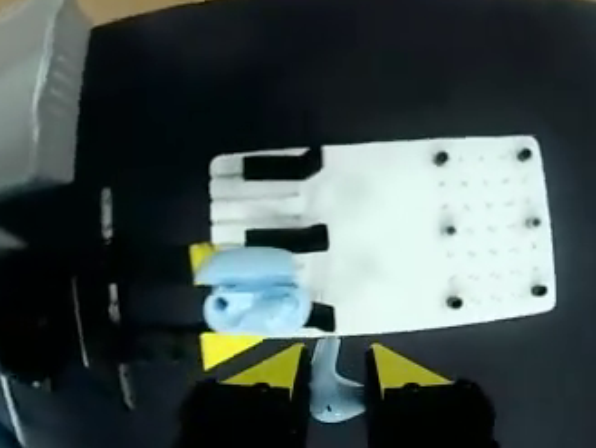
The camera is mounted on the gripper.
From where this photo was taken, how far away is the case @ [254, 291]?

About 18.0 centimeters.

distance from camera to the point at [102, 149]?

About 36.0 centimeters.

The point at [44, 193] or the point at [571, 140]: which one is nearer the camera?

The point at [571, 140].

camera to the point at [194, 160] distance pls

About 34.3 centimeters.

What's the camera depth reading for the point at [53, 182]?

About 33.4 centimeters.

